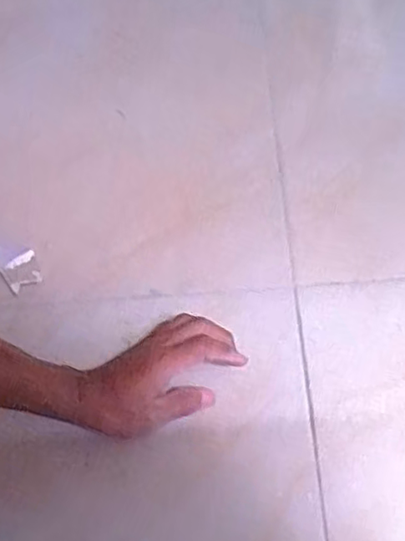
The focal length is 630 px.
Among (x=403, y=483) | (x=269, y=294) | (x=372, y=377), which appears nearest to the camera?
(x=403, y=483)

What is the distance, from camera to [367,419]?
1.762 ft

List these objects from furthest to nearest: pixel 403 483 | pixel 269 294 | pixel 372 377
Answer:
pixel 269 294 > pixel 372 377 > pixel 403 483

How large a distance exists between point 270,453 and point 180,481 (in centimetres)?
7.7

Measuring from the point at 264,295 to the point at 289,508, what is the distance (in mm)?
209

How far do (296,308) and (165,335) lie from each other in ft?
0.469

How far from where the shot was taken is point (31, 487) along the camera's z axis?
50.6 cm

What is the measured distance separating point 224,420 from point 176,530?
97 millimetres

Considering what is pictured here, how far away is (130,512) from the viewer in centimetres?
49.7

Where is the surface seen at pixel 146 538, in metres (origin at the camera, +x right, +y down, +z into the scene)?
(-0.045, 0.214, 0.483)

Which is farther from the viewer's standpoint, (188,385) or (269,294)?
(269,294)

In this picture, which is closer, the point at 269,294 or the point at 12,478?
the point at 12,478

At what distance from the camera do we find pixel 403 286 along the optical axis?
61.4 centimetres

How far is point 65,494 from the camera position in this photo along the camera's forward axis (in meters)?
0.506

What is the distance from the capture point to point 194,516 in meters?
0.489

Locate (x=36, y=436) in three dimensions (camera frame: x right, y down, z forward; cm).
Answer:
(-14.3, 14.2, 52.7)

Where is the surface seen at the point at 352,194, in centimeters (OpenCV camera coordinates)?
(24.7, -12.2, 106.7)

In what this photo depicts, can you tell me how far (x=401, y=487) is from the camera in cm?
49.4

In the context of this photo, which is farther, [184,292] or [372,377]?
[184,292]

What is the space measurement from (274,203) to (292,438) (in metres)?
0.280

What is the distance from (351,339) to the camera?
22.86 inches

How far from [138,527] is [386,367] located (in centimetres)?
25.8

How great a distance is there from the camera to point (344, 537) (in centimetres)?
47.5
